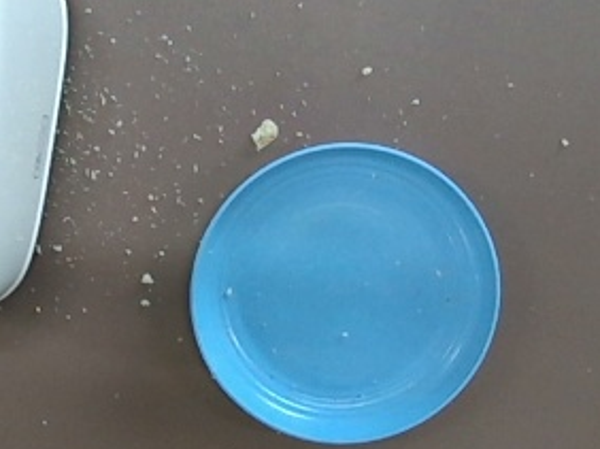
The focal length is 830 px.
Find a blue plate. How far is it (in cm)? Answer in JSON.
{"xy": [347, 271], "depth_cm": 54.0}
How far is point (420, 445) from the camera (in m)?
0.574
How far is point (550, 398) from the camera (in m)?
0.566
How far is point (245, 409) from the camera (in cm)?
54.3
